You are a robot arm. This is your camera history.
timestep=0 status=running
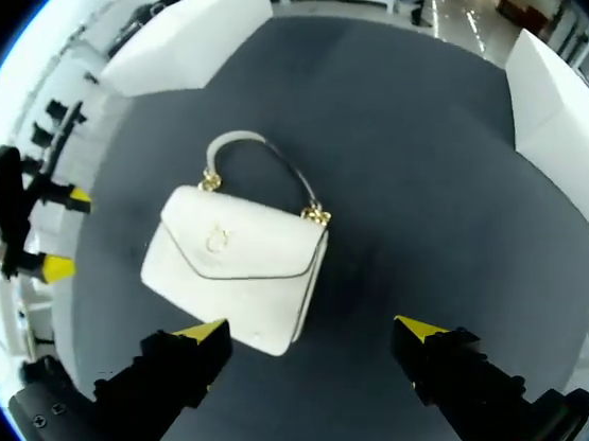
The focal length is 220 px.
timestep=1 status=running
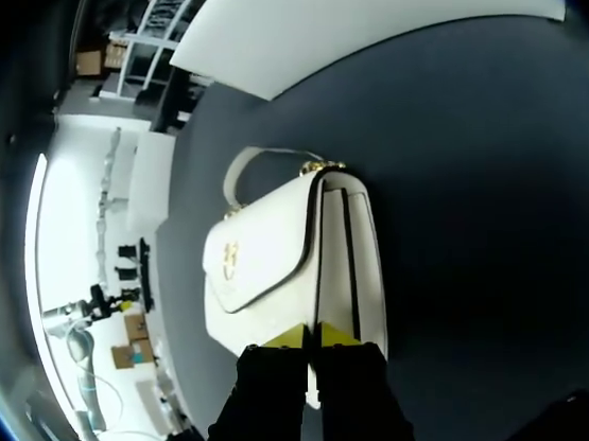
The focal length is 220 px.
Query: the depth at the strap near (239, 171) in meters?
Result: The strap near (239, 171) sits about 0.31 meters away.
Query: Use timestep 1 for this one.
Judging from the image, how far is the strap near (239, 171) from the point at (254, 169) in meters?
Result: Close to 0.04 meters.
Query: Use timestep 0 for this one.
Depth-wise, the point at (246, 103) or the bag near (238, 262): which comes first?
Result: The bag near (238, 262) sits closer.
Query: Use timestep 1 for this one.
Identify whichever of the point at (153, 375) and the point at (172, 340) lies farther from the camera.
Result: I'd go with the point at (153, 375).
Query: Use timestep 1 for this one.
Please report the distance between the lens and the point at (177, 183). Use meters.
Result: Depth: 0.60 meters.
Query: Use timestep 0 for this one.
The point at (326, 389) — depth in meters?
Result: Approximately 0.21 meters.
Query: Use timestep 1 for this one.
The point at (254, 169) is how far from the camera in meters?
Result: It's roughly 0.29 meters from the lens.
